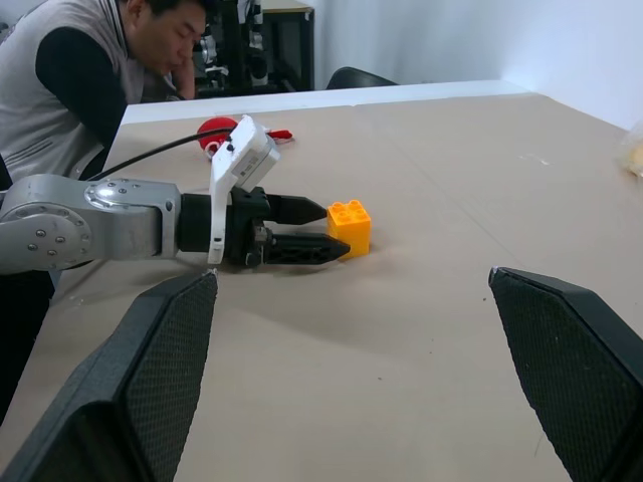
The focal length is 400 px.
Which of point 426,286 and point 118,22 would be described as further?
point 118,22

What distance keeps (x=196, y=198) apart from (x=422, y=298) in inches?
7.32

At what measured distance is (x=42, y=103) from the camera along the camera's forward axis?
2.768 ft

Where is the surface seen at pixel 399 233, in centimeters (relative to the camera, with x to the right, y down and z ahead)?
(7.9, -0.6, 37.4)

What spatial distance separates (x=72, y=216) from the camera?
25.2 cm

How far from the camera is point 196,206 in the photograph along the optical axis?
0.294m

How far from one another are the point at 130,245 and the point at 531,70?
82.1 centimetres

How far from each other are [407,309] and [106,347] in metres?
0.251

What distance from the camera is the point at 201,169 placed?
0.488 metres

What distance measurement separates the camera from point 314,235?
1.051 feet

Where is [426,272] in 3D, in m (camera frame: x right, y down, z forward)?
(0.091, 0.027, 0.326)

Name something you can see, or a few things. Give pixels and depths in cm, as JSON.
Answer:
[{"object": "person", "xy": [100, 70], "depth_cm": 82.0}]

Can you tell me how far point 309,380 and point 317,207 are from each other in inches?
6.53

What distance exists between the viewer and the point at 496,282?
9.5cm

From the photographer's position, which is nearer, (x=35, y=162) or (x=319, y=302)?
(x=319, y=302)

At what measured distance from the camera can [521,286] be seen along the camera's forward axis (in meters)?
0.087

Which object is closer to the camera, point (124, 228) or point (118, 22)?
point (124, 228)

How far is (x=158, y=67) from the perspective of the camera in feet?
2.939
